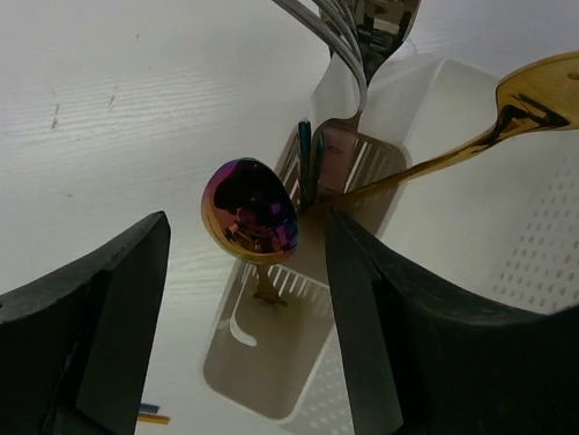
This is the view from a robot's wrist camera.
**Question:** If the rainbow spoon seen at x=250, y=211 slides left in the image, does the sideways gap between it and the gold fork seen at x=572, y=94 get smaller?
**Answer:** no

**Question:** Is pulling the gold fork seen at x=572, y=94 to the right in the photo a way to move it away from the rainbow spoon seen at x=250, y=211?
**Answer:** yes

